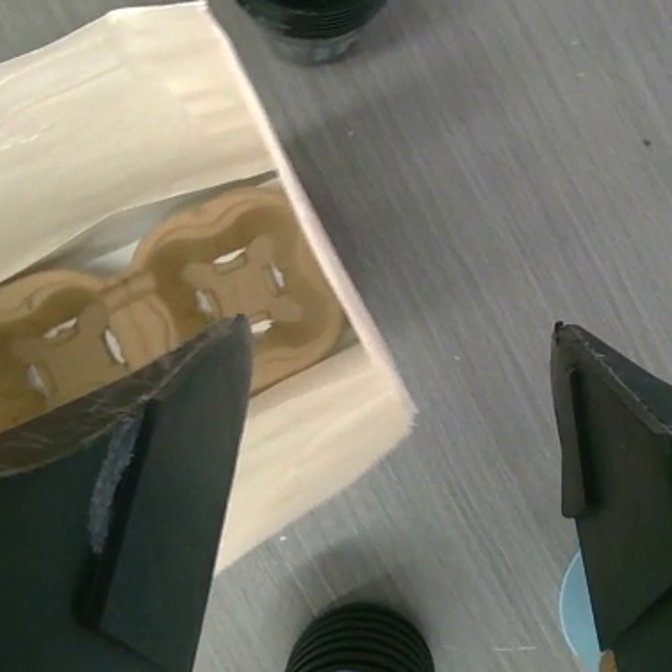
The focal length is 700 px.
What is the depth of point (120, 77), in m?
0.19
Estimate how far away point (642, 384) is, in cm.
10.5
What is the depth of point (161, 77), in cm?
20.0
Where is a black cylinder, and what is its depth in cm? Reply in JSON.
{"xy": [359, 644], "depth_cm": 37.3}
